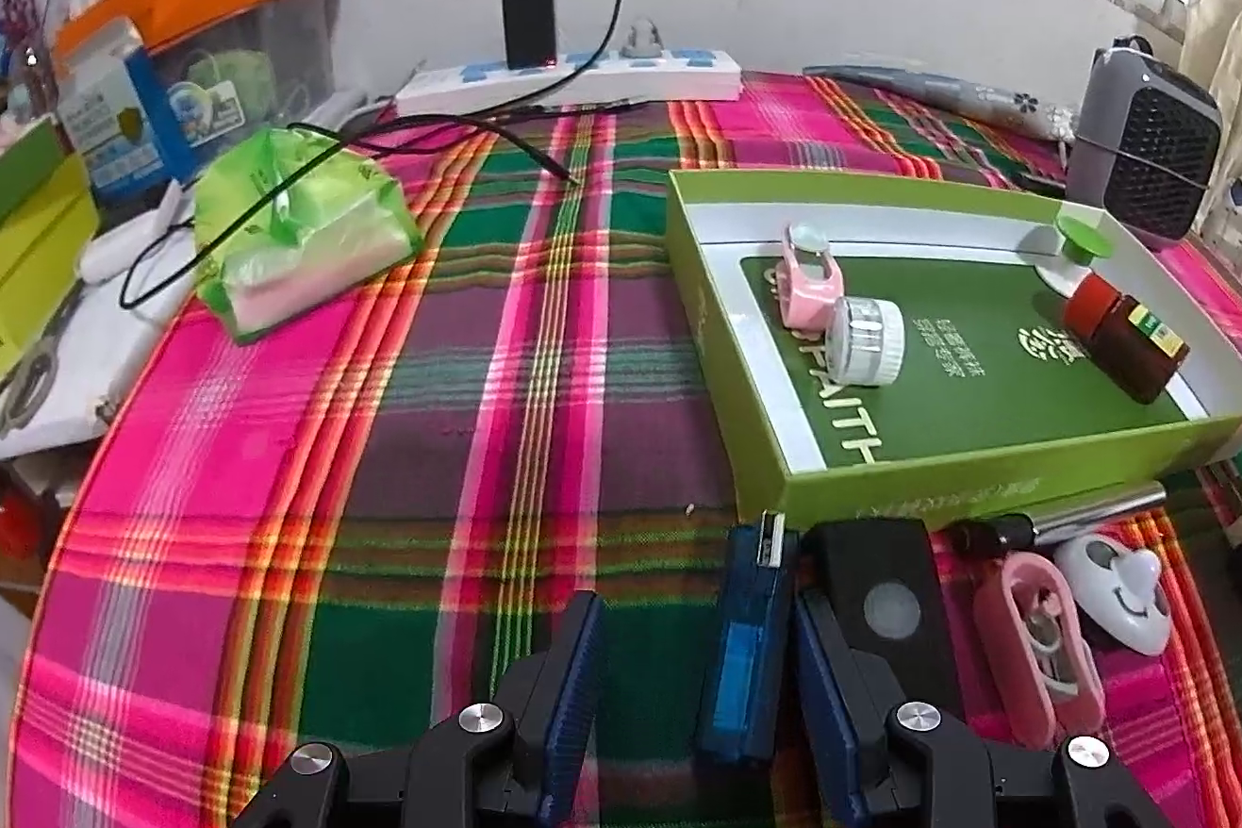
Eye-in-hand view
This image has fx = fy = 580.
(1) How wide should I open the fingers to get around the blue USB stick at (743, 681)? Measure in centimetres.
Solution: 1.3cm
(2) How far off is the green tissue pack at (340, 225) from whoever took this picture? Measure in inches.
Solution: 7.1in
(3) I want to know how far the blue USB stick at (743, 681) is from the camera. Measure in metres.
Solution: 0.107m
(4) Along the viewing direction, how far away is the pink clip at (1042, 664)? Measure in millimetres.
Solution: 116mm
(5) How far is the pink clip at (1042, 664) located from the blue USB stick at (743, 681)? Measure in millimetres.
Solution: 75mm
